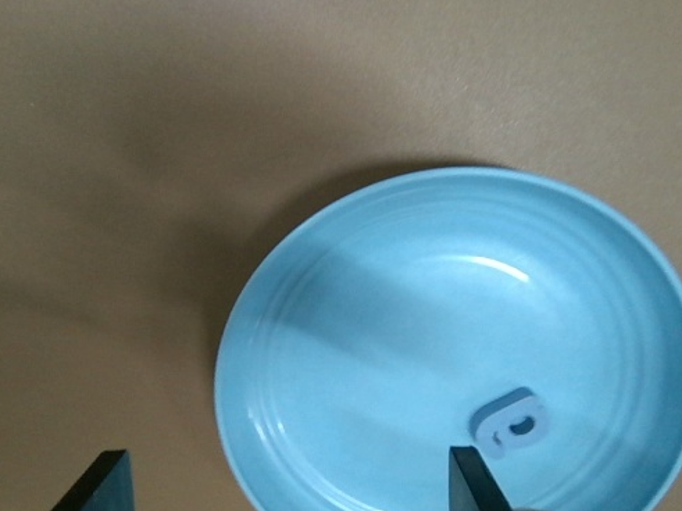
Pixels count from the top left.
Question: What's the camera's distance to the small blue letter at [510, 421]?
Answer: 9.3 inches

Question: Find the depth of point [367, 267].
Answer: 8.7 inches

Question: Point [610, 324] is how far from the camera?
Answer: 8.9 inches

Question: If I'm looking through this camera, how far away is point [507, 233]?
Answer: 8.5 inches

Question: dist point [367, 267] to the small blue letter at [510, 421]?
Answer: 3.7 inches

